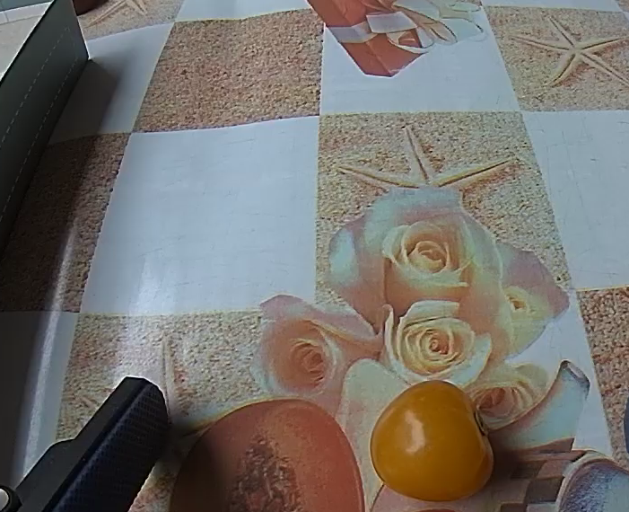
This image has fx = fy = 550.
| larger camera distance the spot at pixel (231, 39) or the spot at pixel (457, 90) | spot at pixel (231, 39) |
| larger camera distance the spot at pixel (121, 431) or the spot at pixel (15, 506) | spot at pixel (121, 431) |
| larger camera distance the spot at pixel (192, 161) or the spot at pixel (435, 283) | spot at pixel (192, 161) |
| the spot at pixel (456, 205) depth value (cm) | 14.4 |
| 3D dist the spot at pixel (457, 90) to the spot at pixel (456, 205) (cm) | 4.9 |
